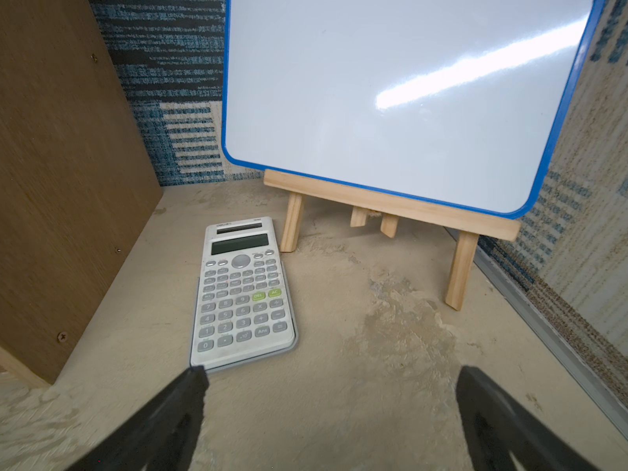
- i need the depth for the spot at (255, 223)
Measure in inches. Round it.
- About 13 inches.
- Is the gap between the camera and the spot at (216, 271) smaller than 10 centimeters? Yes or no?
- No.
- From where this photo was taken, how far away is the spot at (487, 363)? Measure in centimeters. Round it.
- About 20 centimeters.
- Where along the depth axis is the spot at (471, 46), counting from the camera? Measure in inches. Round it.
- About 7 inches.
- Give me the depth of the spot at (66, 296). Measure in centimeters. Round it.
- About 22 centimeters.
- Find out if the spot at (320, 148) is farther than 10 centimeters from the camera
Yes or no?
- Yes.
